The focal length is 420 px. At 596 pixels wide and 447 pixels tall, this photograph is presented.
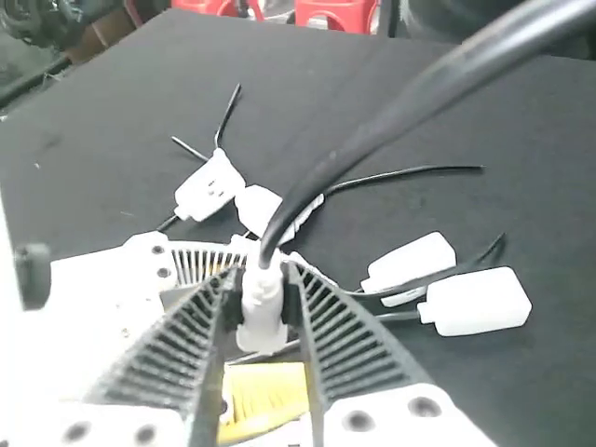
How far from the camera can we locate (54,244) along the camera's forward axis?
0.388 meters

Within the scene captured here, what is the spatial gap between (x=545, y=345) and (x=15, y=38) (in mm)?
2128

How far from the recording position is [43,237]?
1.304ft

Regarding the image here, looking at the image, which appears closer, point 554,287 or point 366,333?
point 366,333

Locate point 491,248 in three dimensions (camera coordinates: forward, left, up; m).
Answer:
(0.280, -0.131, -0.020)

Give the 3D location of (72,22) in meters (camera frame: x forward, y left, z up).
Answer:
(1.653, 0.859, 0.760)

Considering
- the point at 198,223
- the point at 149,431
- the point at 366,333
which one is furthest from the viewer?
the point at 198,223

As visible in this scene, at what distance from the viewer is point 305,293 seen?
0.114 meters

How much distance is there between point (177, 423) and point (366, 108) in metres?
0.381

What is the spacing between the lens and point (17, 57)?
1.792 m

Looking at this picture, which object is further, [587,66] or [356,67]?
[356,67]

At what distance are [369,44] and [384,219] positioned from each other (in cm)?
26.9

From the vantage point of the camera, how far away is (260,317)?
0.398 ft

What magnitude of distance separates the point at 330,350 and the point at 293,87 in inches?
16.32

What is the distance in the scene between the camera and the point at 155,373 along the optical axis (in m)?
0.086

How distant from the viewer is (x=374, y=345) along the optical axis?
9.5 centimetres

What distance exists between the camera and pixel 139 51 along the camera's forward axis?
2.073 feet

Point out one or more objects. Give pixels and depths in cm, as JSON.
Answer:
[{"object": "small white two-prong plug", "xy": [261, 307], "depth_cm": 11.9}]
